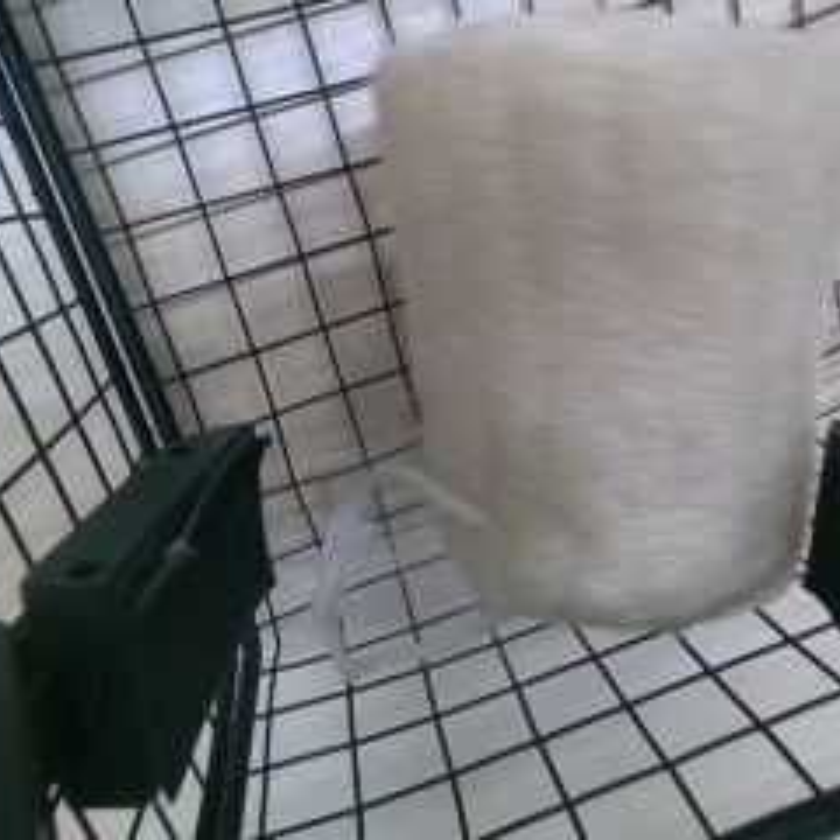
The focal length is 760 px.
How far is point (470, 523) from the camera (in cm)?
10.2
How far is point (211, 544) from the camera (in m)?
0.079
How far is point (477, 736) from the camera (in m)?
0.173
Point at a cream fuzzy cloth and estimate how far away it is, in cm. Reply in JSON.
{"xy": [621, 148], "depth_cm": 7.6}
